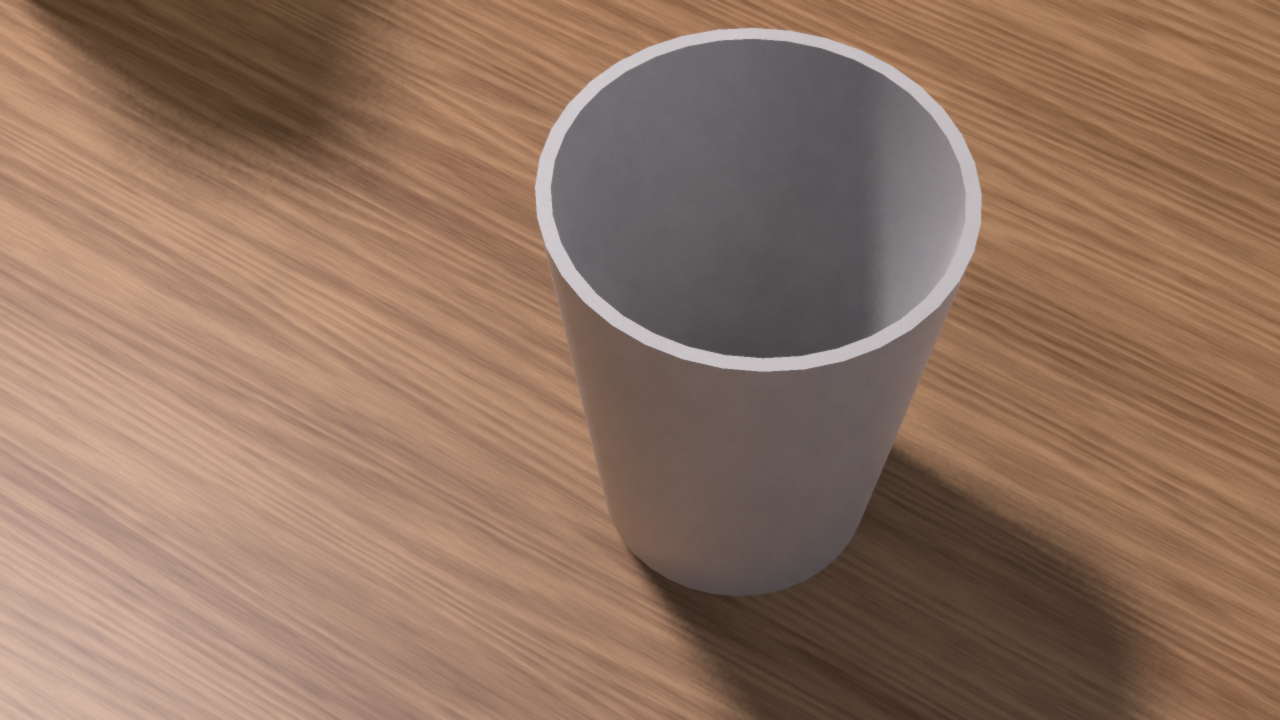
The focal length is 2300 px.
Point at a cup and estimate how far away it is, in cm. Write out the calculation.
Position in the image: (754, 258)
Edges: (618, 532), (826, 38)
Size in pixels = √((826 - 618)² + (532 - 38)²) = 536 px
True size ≈ 12.0 cm
Depth = focal length · true size / size in pixels = 2300 · 12.0 / 536 = 51.5 cm
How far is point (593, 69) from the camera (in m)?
0.600
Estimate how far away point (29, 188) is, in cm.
57.5
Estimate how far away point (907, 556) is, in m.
0.515
